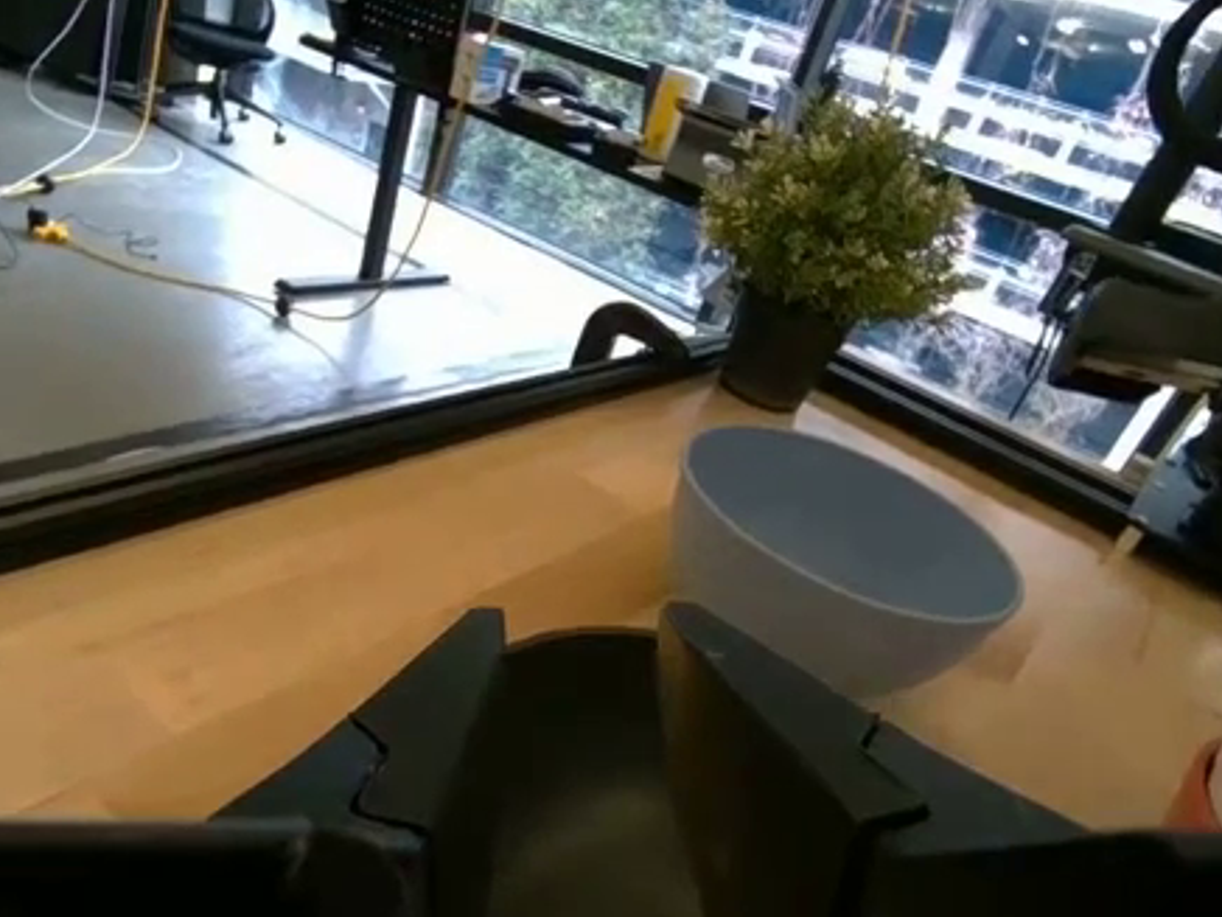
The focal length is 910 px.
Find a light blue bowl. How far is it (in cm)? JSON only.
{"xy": [845, 601], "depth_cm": 33.1}
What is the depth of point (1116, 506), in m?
0.666
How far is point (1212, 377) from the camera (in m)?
0.260
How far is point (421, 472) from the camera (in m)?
0.478
